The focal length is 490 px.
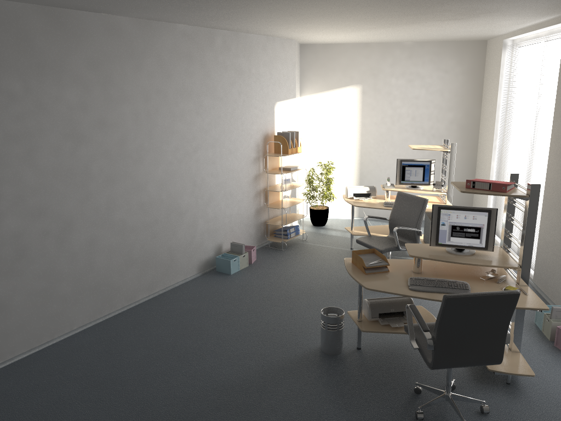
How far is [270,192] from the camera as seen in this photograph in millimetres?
7169

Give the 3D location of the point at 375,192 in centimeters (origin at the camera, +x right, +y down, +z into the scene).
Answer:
(137, -26, 700)

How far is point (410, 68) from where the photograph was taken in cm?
800

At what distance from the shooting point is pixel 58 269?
4523mm

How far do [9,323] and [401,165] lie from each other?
200 inches

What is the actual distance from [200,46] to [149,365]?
3.60 meters

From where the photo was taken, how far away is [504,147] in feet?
23.1

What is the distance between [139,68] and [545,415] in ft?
15.4

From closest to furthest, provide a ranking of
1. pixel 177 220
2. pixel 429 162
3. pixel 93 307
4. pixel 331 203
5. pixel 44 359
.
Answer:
1. pixel 44 359
2. pixel 93 307
3. pixel 177 220
4. pixel 429 162
5. pixel 331 203

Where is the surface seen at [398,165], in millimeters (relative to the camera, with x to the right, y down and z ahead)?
(1654, -628, 6837)

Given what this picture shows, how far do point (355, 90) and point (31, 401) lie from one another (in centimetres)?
649

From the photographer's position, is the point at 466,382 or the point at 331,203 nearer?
the point at 466,382

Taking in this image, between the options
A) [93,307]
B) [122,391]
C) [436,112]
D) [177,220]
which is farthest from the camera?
[436,112]

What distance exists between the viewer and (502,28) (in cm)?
612

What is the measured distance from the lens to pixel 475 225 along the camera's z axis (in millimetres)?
4095

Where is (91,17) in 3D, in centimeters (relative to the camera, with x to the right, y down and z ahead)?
(-174, -178, 447)

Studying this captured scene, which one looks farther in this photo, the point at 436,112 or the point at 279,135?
the point at 436,112

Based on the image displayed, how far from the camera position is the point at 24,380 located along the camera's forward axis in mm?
3974

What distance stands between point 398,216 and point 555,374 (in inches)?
94.7

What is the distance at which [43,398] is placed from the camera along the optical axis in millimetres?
3738

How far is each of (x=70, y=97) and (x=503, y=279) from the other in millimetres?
4087

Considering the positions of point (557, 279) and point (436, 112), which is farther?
point (436, 112)

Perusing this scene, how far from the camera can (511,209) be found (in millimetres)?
4237
